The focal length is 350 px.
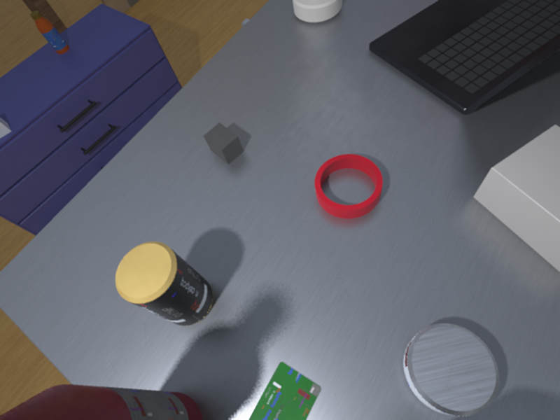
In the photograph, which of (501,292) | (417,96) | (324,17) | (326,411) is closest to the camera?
(326,411)

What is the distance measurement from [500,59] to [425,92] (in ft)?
0.41

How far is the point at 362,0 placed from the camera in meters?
0.71

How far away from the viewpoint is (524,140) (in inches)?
19.59

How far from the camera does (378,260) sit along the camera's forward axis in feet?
1.47

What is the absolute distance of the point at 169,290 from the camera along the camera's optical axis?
1.159ft

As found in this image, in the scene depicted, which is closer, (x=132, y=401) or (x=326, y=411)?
(x=132, y=401)

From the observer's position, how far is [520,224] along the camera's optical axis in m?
0.42

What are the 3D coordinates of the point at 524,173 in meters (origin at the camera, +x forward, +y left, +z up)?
(0.400, -0.277, 0.042)

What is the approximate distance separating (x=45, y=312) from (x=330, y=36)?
0.66 metres

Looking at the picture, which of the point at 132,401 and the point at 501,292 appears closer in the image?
the point at 132,401

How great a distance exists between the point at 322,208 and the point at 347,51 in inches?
12.95

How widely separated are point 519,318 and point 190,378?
38.1 centimetres

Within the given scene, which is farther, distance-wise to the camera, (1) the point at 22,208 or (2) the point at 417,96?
(1) the point at 22,208

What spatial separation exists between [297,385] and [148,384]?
0.18 meters

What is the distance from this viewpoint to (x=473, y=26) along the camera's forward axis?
60.3 cm

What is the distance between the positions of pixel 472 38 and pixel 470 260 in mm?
394

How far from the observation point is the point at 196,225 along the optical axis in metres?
0.52

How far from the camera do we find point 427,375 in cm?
34.9

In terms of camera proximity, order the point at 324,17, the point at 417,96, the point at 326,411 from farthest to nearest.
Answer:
1. the point at 324,17
2. the point at 417,96
3. the point at 326,411

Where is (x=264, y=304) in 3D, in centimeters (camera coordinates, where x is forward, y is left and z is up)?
(44.5, 1.9, -11.9)

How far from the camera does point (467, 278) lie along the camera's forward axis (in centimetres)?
42.1

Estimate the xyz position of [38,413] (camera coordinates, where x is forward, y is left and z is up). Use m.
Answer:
(0.213, 0.145, -0.123)
